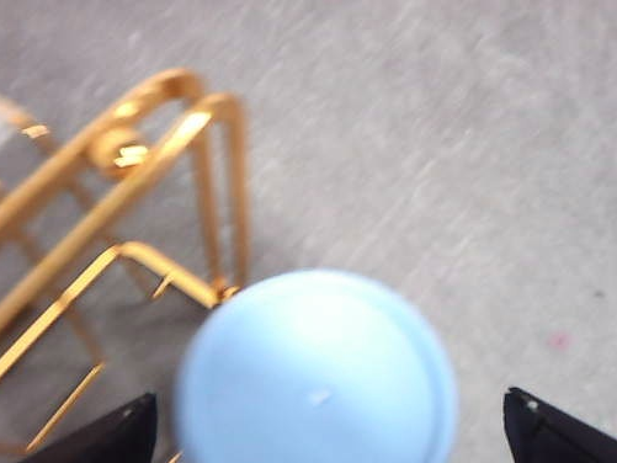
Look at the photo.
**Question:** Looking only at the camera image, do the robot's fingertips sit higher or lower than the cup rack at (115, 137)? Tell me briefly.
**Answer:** In the camera image, the robot's fingertips appear lower than the cup rack at (115, 137).

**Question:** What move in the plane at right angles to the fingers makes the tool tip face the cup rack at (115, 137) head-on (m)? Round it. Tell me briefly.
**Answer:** Roughly 0.06 m to the left and 0.06 m up.

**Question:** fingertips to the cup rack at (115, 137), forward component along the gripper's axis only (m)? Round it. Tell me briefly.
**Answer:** The cup rack at (115, 137): 0.06 m.

